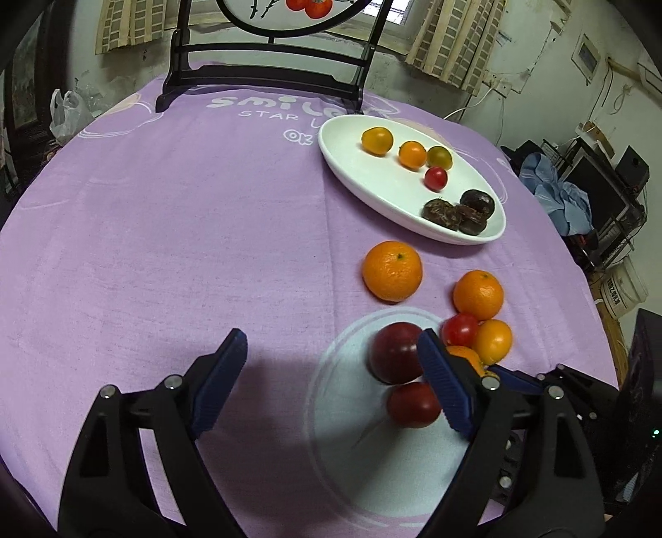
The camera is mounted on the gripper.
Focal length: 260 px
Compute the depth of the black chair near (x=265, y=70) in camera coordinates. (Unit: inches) 13.6 in
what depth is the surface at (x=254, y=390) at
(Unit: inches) 5.0 in
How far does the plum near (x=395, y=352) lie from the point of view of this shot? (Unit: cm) 13.2 cm
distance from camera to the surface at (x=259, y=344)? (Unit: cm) 14.3 cm
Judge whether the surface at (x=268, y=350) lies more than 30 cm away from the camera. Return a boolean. False
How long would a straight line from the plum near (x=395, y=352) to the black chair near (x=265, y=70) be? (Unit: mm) 468 mm
